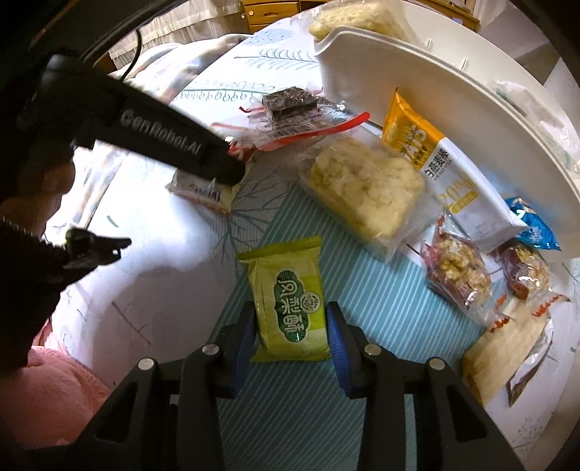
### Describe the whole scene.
A table covered with a patterned white cloth and a striped teal mat holds a scattering of individually wrapped snacks beside a white container. Black gripper jaws sit either side of a green packet in the middle. A hand and a dark device are on the left, with wooden drawers in the background.

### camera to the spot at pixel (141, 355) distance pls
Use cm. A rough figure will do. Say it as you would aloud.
fourteen centimetres

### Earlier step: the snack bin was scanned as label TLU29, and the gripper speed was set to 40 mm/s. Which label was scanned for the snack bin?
The snack bin was scanned as label TLU29.

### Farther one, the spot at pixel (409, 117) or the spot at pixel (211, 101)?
the spot at pixel (211, 101)

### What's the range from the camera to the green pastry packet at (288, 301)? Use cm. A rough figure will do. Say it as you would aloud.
twelve centimetres

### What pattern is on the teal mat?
Thin parallel stripes

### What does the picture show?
A black gripper is positioned around a small green snack packet on a striped teal mat, with other wrapped snacks and a white container nearby.

